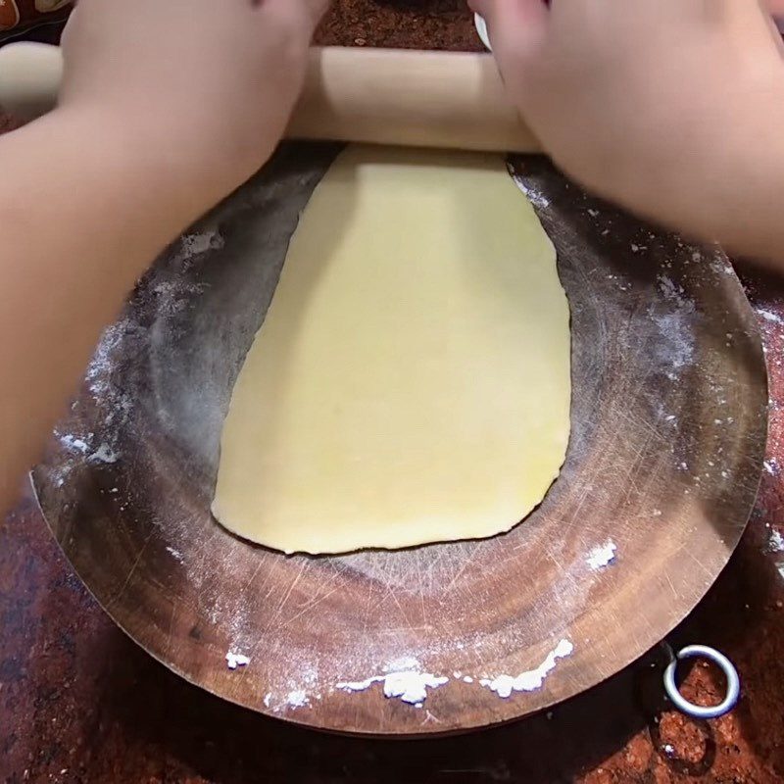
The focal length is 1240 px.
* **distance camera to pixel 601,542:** 54.2cm
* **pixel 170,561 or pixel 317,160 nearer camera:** pixel 170,561
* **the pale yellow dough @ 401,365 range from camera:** 58.3cm
